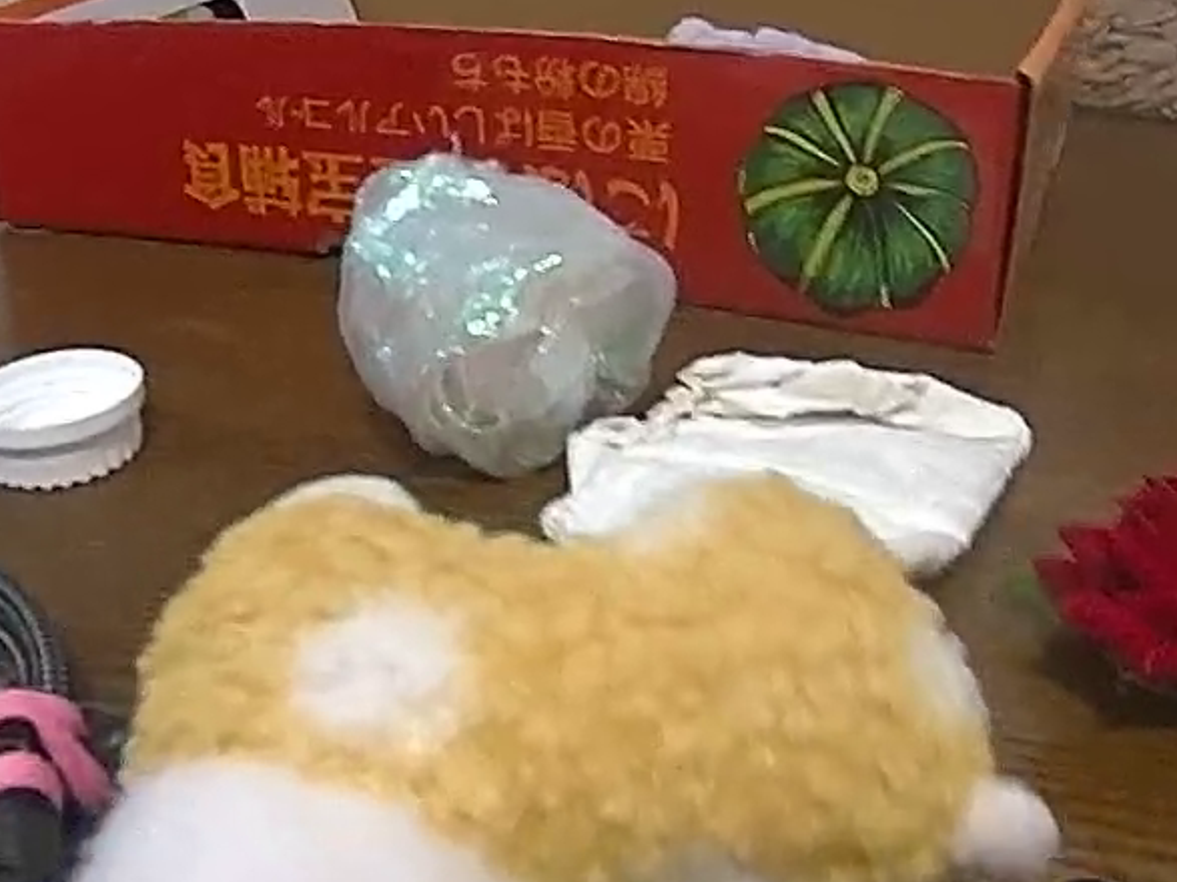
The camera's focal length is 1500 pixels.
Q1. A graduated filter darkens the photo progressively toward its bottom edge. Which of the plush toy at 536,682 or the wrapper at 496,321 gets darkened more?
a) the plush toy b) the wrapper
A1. a

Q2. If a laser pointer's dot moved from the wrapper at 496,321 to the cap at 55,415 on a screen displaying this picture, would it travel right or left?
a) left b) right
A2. a

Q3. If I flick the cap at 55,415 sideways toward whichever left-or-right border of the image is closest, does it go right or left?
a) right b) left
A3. b

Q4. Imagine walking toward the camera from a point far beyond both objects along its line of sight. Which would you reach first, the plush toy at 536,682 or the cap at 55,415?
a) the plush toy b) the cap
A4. b

